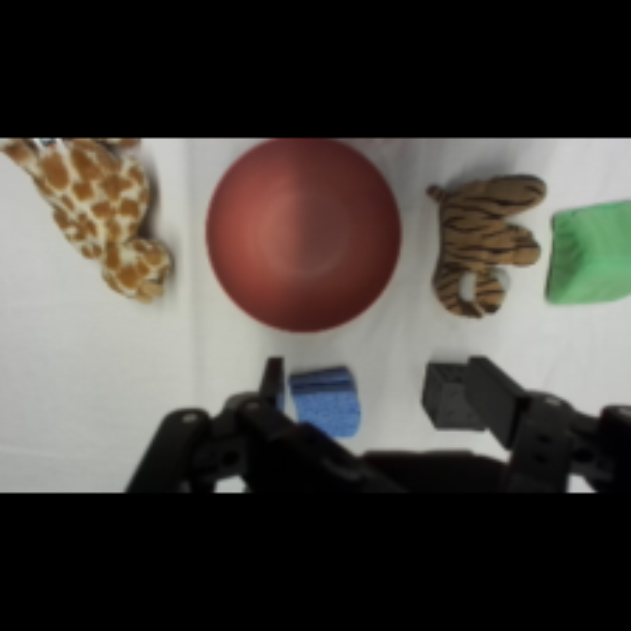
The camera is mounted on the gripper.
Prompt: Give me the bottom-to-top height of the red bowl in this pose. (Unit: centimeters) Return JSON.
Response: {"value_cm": 5.3}

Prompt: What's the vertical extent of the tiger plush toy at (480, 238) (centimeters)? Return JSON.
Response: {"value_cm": 7.6}

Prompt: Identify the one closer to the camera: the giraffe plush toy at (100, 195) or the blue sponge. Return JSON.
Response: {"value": "giraffe plush toy"}

